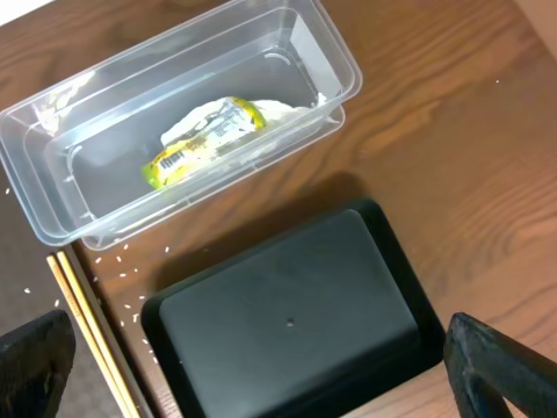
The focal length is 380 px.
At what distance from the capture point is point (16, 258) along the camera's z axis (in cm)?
39.2

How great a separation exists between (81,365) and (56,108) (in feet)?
0.870

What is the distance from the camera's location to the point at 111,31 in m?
0.434

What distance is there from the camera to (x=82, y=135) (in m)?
0.407

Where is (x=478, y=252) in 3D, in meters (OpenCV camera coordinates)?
(0.225, 0.049, 0.440)

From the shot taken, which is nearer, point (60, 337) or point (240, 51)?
point (60, 337)

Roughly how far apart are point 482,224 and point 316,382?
0.258 metres

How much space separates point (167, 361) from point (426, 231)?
0.316m

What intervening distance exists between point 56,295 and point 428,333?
402 millimetres

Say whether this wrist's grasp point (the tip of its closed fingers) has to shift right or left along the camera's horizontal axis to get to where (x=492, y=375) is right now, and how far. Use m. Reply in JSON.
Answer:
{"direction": "right", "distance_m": 0.050}

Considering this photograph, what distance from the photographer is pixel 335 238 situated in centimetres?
42.3

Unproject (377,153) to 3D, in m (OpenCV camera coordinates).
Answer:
(0.114, -0.064, 0.443)

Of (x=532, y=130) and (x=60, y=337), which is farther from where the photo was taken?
(x=532, y=130)

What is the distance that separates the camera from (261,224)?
16.58 inches

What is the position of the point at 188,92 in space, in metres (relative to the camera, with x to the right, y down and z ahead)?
(-0.104, -0.135, 0.428)

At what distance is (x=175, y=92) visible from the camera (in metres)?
0.426

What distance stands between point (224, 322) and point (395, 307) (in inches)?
7.35

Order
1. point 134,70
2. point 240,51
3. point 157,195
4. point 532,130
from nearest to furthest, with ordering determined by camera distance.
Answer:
point 157,195, point 134,70, point 240,51, point 532,130

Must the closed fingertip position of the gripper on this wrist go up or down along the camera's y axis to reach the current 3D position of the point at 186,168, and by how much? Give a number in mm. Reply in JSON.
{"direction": "up", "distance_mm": 76}

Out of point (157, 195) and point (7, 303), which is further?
point (7, 303)

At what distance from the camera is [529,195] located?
0.453 m

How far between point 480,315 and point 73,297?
1.466 ft

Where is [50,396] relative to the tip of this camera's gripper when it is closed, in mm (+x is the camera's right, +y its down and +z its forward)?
(-46, 9, -12)

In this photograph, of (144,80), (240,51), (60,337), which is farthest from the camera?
(240,51)

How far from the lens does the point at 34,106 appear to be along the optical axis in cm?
32.1

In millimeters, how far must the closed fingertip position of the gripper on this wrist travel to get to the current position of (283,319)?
325

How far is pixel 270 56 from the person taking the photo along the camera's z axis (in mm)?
441
